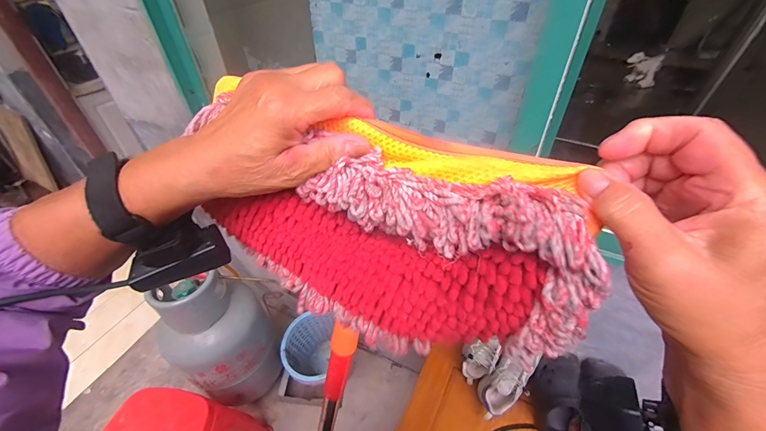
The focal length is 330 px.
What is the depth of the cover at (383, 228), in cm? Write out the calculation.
Edges: (210, 204), (610, 289)
Actual size ≈ 30.1 cm
Apparent size = √((610 - 210)² + (289 - 204)²) = 409 px
Depth = focal length · actual size / apparent size = 330 · 30.1 / 409 = 24.3 cm
